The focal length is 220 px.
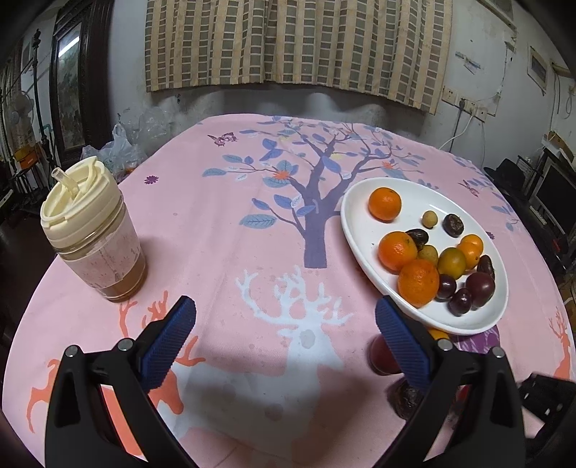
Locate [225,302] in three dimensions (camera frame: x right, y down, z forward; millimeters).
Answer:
(-53, 58, 185)

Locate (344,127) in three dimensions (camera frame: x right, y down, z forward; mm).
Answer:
(164, -302, 542)

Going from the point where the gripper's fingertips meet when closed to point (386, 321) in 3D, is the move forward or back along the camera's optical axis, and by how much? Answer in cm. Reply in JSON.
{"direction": "back", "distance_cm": 3.5}

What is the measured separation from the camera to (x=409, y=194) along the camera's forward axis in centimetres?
30.6

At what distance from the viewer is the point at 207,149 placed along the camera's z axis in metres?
0.40

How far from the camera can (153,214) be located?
0.26 m

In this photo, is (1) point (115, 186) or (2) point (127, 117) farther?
(2) point (127, 117)

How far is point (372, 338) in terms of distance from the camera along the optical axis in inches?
6.56

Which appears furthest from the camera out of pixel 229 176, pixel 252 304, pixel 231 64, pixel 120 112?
pixel 120 112

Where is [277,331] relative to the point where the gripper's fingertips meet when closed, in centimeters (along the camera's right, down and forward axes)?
(-0.6, 4.3, 3.9)

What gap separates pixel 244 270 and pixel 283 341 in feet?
0.26

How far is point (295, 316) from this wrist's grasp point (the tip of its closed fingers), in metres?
0.06

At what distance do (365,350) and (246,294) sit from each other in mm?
115

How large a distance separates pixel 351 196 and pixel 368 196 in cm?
4.0

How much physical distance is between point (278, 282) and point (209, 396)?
0.12 m

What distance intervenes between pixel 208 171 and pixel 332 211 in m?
0.21

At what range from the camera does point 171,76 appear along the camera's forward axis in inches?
29.17

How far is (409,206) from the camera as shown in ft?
0.98

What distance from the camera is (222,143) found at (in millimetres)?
419

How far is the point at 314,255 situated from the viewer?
0.23 meters

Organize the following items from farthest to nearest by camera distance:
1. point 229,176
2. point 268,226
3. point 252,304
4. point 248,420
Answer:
1. point 229,176
2. point 268,226
3. point 252,304
4. point 248,420

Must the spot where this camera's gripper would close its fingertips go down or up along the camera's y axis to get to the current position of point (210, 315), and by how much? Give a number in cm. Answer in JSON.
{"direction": "down", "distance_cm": 3.2}

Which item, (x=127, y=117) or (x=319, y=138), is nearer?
(x=319, y=138)

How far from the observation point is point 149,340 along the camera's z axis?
0.07 m

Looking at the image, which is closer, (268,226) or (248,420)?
(248,420)

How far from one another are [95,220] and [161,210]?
0.15 meters

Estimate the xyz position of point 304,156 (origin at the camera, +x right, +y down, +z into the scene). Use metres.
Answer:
(0.035, -0.151, 0.393)
